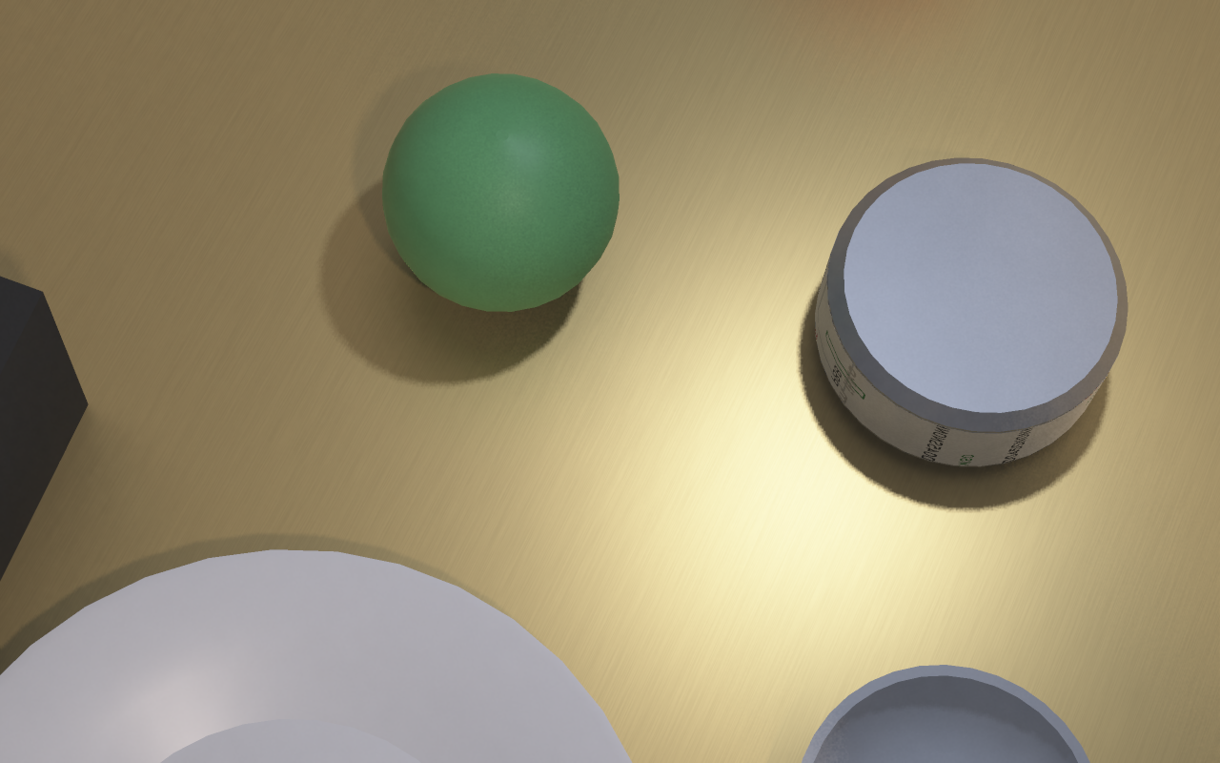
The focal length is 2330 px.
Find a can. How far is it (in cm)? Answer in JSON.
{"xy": [969, 312], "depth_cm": 64.7}
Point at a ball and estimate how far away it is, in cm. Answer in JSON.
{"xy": [500, 193], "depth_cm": 62.2}
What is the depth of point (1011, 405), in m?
0.636
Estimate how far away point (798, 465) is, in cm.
66.4
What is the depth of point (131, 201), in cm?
68.5
